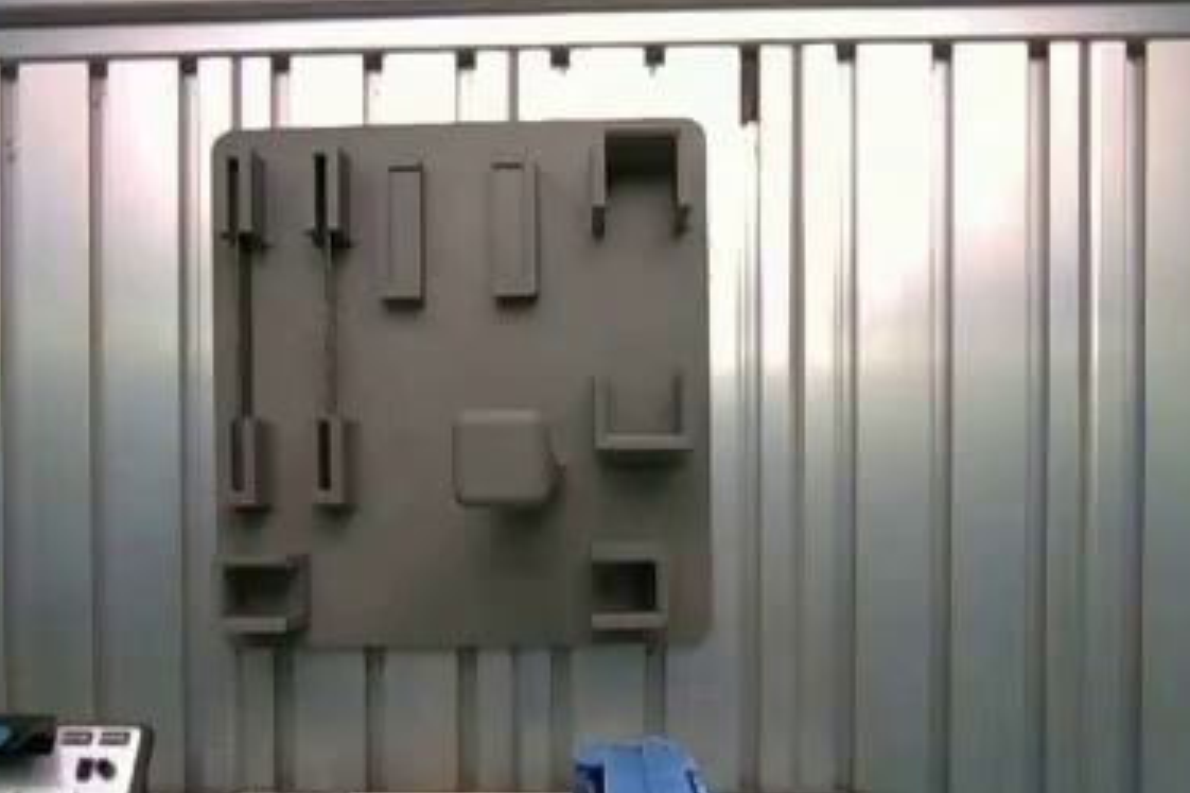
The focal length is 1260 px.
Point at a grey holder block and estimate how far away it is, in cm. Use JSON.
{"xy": [507, 472], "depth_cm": 38.6}
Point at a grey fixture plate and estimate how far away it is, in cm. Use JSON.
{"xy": [462, 307], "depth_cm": 52.1}
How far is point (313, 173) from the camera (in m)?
0.508
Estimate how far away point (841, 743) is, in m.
0.528
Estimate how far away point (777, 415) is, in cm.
52.7
